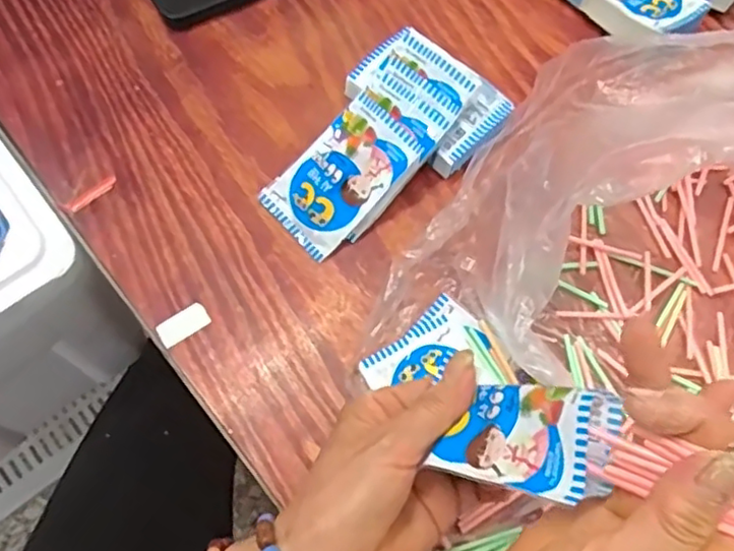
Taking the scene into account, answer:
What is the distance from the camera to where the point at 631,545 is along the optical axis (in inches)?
8.28

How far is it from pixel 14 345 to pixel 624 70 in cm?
44.8

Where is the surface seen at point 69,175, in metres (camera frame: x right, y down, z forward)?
(-0.209, -0.070, 0.452)

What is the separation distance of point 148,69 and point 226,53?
0.060 metres

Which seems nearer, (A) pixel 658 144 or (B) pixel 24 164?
(A) pixel 658 144

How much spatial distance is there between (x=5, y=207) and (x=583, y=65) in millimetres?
387

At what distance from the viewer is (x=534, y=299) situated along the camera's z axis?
14.41 inches

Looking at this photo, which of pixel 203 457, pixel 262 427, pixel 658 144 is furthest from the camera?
pixel 203 457

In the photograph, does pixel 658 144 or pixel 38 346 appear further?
pixel 38 346

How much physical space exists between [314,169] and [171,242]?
0.110 m

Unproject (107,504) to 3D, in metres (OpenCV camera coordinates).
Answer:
(-0.217, 0.191, 0.538)

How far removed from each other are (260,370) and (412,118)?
196 mm

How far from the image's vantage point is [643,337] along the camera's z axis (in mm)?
239

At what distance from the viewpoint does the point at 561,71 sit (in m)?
0.402

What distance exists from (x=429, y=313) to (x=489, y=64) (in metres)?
0.218

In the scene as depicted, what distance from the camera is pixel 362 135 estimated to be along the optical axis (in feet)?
1.418

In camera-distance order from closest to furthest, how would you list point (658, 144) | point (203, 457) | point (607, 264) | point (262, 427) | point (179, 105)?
point (658, 144)
point (262, 427)
point (607, 264)
point (179, 105)
point (203, 457)

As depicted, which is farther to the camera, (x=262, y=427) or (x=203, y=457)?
(x=203, y=457)

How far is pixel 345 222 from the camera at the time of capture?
438 millimetres

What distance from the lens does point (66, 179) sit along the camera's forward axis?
45.1cm

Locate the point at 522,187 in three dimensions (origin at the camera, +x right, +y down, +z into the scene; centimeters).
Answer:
(9.1, -5.2, 37.9)

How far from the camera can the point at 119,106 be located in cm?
48.0

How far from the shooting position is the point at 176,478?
557mm
